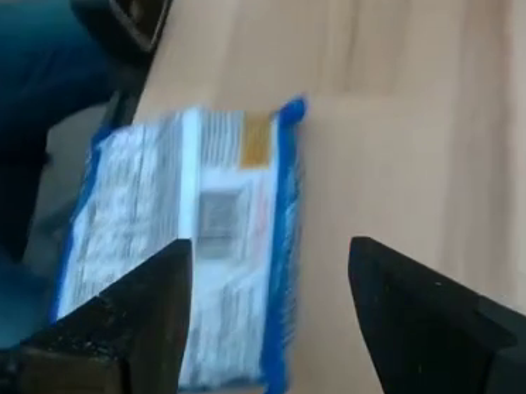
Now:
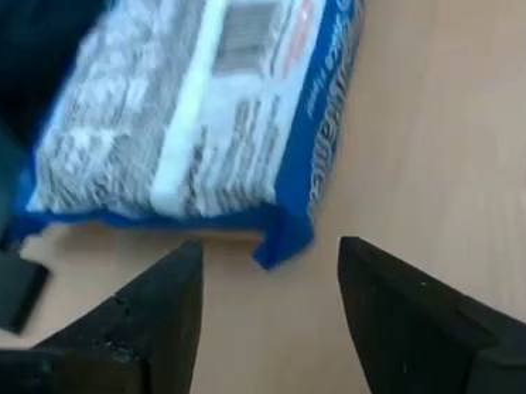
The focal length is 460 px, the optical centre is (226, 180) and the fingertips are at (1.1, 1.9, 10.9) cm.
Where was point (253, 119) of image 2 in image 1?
[236, 306]
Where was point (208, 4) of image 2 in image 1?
[182, 195]
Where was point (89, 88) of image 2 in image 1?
[90, 269]
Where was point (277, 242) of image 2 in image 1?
out of view
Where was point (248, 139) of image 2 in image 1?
[234, 324]
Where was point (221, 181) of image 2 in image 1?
[218, 365]
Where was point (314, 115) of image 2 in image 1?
[281, 293]
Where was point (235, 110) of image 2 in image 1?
[220, 297]
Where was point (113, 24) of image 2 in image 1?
[99, 199]
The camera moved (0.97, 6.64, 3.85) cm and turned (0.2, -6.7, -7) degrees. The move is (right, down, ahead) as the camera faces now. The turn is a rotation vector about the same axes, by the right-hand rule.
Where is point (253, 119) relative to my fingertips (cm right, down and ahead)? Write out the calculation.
In image 1: (236, 306)
Lens distortion: small
With the camera's turn undone = (236, 306) rotated by (-0.2, 6.7, 7) degrees = (274, 312)
Parallax in y = 312 - 119 = 193 px
Pixels from centre = 312 - 180 = 132 px
Depth = (focal length × move down - pixels from centre × move ahead) / parallax = (460 × 6.64 - 132 × 3.85) / 193 = (3054.4 - 508.2) / 193 = 2546.2 / 193 = 13.2 cm
Right of the camera = (x - centre x) × depth / focal length = (253 - 226) × 13.2 / 460 = 0.8 cm
Down from the camera = (y - centre y) × depth / focal length = (119 - 180) × 13.2 / 460 = -1.8 cm
Offset = (right, down, depth) - fingertips = (0.8, -1.8, 13.2) - (1.1, 1.9, 10.9) = (-0.3, -3.7, 2.3) cm
Would closing now pinch that exact spot? no
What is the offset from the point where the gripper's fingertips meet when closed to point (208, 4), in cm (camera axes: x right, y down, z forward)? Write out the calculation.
In image 1: (182, 195)
Lens distortion: small
With the camera's turn undone = (182, 195) rotated by (-0.2, 6.7, 7) degrees = (234, 194)
Parallax in y = 194 - 4 = 190 px
Pixels from centre = 194 - 180 = 14 px
Depth = (focal length × move down - pixels from centre × move ahead) / parallax = (460 × 6.64 - 14 × 3.85) / 190 = (3054.4 - 53.9) / 190 = 3000.5 / 190 = 15.8 cm
Right of the camera = (x - centre x) × depth / focal length = (208 - 226) × 15.8 / 460 = -0.6 cm
Down from the camera = (y - centre y) × depth / focal length = (4 - 180) × 15.8 / 460 = -6.0 cm
Offset = (right, down, depth) - fingertips = (-0.6, -6.0, 15.8) - (1.1, 1.9, 10.9) = (-1.7, -7.9, 4.9) cm
Would closing now pinch that exact spot? no
